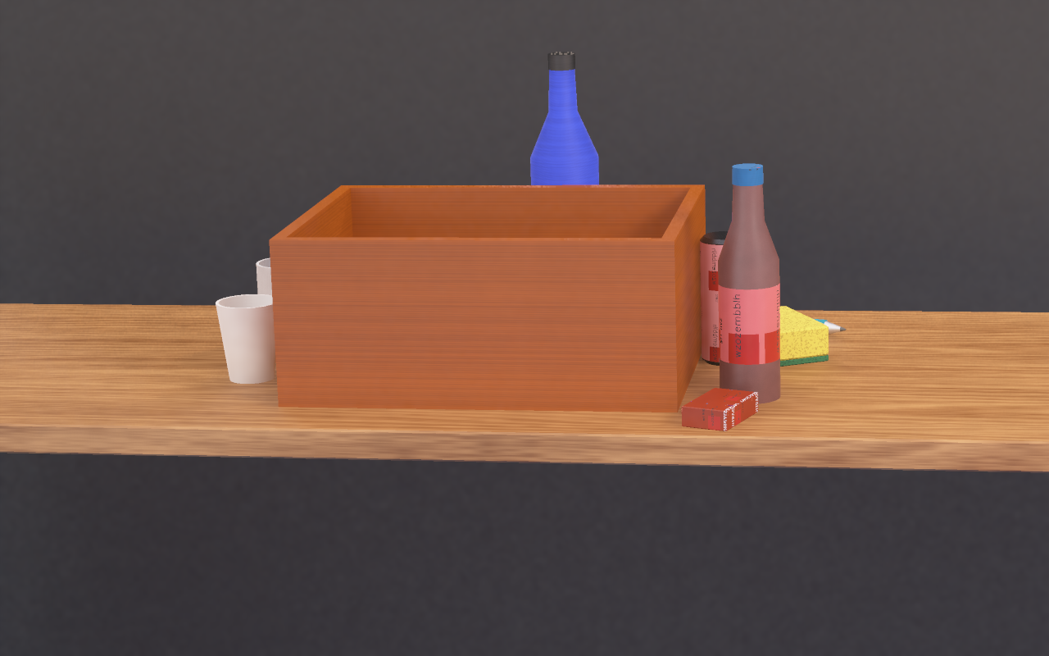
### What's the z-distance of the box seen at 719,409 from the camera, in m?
2.37 meters

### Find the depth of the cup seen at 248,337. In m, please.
2.58 meters

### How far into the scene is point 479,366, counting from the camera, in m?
2.46 meters

